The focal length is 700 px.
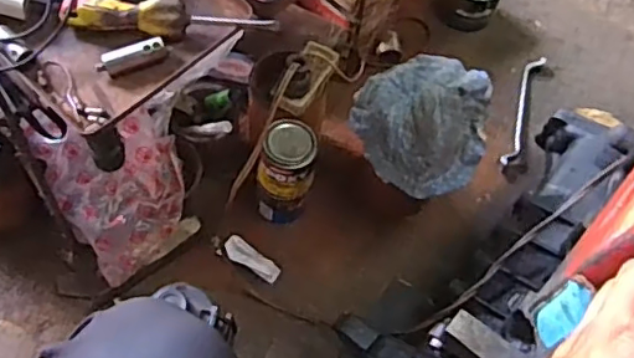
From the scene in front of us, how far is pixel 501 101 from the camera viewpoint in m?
1.094

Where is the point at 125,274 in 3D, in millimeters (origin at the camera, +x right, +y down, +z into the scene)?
(-233, 116, 838)

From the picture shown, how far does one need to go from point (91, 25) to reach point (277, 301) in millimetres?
437

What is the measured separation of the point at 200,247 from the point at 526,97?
21.64 inches

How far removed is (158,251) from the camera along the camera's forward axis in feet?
2.846

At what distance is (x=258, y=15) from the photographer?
65.2 centimetres

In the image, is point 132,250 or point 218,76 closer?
point 132,250

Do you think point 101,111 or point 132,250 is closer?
point 101,111

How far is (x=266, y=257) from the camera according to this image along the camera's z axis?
0.927 m

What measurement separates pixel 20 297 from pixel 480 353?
0.599 metres

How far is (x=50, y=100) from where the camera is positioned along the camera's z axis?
1.974 ft

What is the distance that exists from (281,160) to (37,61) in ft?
1.042

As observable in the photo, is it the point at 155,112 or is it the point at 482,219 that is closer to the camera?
the point at 155,112

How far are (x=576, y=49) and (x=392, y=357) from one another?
678mm

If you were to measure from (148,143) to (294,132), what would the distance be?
7.03 inches

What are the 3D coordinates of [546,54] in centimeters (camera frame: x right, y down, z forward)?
(36.6, -20.0, 114.4)

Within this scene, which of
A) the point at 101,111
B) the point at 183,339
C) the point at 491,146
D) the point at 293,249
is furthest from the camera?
the point at 491,146

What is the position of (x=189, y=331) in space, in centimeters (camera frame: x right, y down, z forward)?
(-7.9, 9.3, 42.8)

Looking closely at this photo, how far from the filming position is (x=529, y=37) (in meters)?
1.163

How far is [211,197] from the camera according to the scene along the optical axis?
92.0 centimetres

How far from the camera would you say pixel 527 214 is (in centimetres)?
85.5

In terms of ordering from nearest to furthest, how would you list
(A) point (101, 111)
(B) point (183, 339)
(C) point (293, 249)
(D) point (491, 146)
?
(B) point (183, 339)
(A) point (101, 111)
(C) point (293, 249)
(D) point (491, 146)

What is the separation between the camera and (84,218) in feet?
2.656
